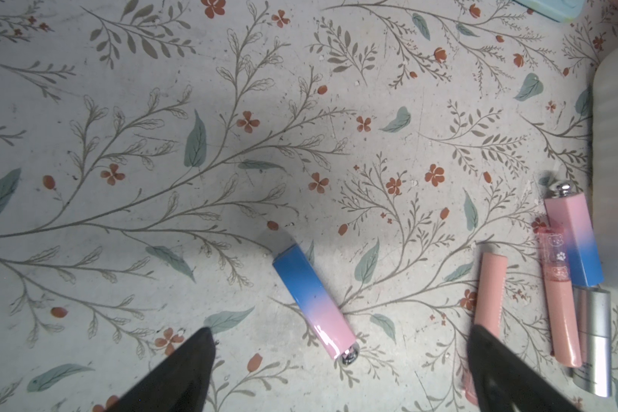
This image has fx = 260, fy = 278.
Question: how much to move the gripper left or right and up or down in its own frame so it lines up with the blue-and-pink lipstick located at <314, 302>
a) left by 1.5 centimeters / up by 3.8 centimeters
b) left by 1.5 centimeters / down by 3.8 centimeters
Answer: b)

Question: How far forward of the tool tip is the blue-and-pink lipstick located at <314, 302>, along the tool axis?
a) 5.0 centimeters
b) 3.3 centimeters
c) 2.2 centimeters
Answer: a)

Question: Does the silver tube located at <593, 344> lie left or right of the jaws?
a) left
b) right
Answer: b)

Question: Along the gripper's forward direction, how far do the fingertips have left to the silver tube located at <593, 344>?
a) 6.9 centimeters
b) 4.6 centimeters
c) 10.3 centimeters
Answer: a)

